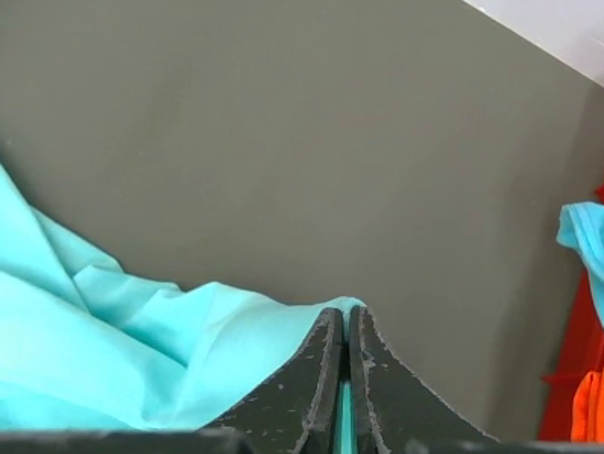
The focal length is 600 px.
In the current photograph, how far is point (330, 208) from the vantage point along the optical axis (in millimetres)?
392

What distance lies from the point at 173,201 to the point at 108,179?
0.041 metres

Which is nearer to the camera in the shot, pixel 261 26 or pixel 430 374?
pixel 430 374

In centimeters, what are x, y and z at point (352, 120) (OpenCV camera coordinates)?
(3.6, -7.3, 41.2)

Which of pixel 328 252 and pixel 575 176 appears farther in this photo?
pixel 575 176

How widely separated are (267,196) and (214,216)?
0.036m

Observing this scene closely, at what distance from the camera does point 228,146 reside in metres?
0.394

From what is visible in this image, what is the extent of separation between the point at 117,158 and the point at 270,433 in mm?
332

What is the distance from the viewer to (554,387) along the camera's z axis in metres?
0.374

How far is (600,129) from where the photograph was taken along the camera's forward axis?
0.442m

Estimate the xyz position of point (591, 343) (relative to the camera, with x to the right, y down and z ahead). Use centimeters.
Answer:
(16.7, 6.8, 32.7)

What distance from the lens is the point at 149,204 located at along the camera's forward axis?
1.235ft

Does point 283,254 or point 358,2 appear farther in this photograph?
point 358,2

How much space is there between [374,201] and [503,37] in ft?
0.578

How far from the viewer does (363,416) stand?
8.3cm

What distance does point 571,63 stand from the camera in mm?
451

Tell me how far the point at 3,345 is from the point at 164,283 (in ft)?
0.286

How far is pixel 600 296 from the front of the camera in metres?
0.324

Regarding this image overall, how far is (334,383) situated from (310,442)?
0.026 meters

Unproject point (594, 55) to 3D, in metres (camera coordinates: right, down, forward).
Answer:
(0.222, -0.131, 0.432)

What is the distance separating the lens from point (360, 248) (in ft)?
1.274
